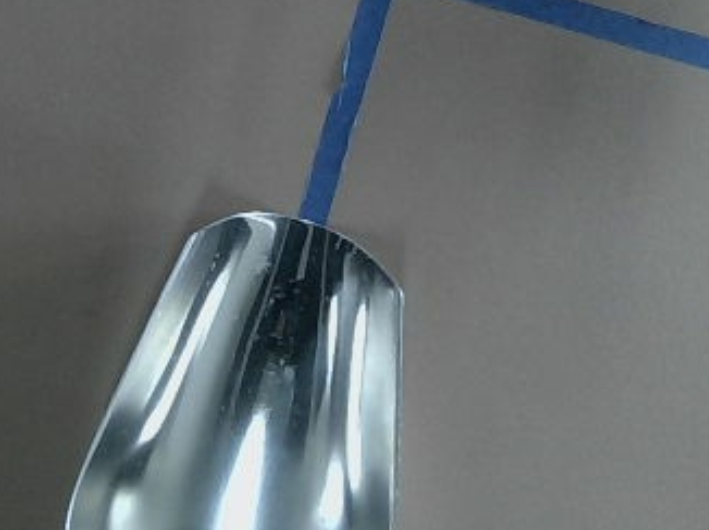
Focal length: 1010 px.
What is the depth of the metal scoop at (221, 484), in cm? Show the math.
True span ≈ 9.6 cm
Edges: (85, 462), (392, 513)
Span in pixels = sqrt((392 - 85)^2 + (513 - 462)^2) = 311 px
Distance = focal length * true span / span in pixels = 1010 * 9.6 / 311 = 31.2 cm
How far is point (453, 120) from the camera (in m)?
0.332
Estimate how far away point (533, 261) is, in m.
0.335
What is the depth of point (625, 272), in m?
0.335
